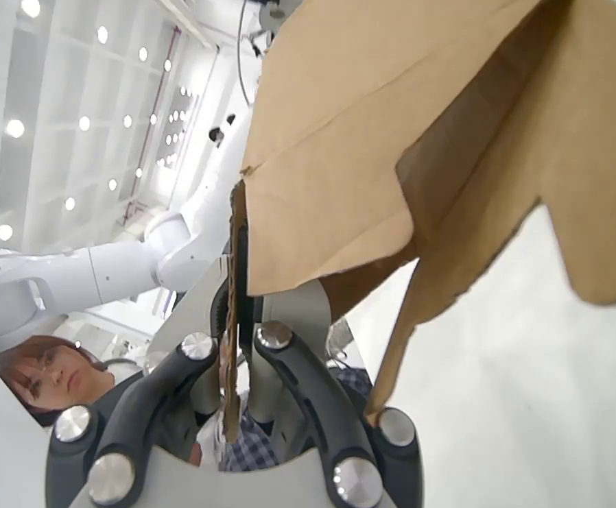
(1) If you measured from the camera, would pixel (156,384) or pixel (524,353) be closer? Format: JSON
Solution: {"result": "pixel (156,384)"}
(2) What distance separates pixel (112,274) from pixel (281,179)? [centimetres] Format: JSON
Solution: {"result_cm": 41.0}
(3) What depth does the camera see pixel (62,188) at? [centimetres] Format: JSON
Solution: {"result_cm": 464.6}
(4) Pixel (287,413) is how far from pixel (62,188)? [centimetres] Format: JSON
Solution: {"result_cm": 613.1}
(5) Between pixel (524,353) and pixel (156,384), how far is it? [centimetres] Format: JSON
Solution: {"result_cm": 27.9}
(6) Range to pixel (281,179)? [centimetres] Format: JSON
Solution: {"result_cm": 8.9}
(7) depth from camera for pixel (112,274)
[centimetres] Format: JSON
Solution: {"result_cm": 40.5}
